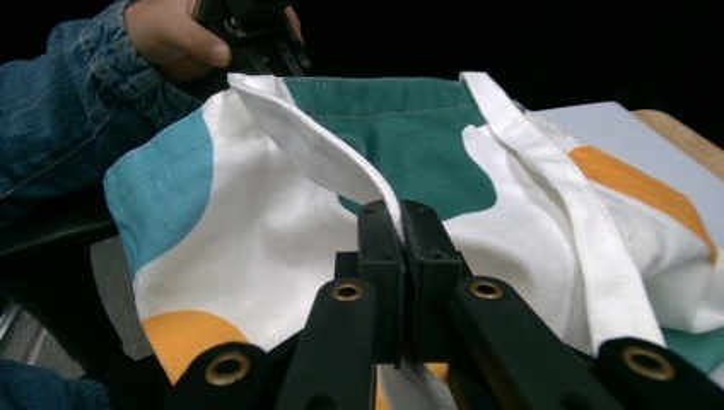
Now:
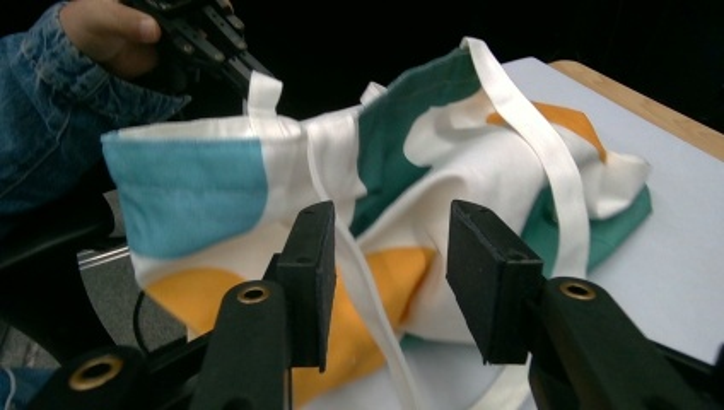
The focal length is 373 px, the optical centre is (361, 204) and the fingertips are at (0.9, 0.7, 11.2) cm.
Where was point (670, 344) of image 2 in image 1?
out of view
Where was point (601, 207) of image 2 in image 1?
[699, 318]
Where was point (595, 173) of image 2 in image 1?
[698, 275]
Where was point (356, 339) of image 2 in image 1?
out of view
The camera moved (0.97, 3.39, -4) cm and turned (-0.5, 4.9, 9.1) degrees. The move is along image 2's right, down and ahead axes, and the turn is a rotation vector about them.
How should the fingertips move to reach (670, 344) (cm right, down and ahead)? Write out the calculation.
Match in image 1: out of view, so can't triangulate
Depth ≈ 24.8 cm
Right of the camera ≈ 20.8 cm
Down from the camera ≈ 9.4 cm
Offset = (right, down, depth) - fingertips = (20.8, 9.4, 24.8) - (0.9, 0.7, 11.2) = (19.9, 8.7, 13.6) cm
Would closing now pinch that exact spot? no
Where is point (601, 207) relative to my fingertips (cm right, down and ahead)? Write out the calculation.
Match in image 1: (699, 318)
Lens distortion: small
Without the rotation = (699, 318) rotated by (0.5, -4.9, -9.1) degrees = (657, 258)
Shift in x = 657 - 601 = 56 px
Pixels from centre = 657 - 361 = 296 px
Depth = (focal length · move right - pixels from centre · move ahead) / shift = (373 · 0.97 - 296 · (-4)) / 56 = (361.81 - (-1184)) / 56 = 1545.81 / 56 = 27.6 cm
Right of the camera ≈ 18.0 cm
Down from the camera ≈ 0.2 cm
Offset = (right, down, depth) - fingertips = (18.0, 0.2, 27.6) - (0.9, 0.7, 11.2) = (17.1, -0.5, 16.4) cm
Would closing now pinch that exact spot? no
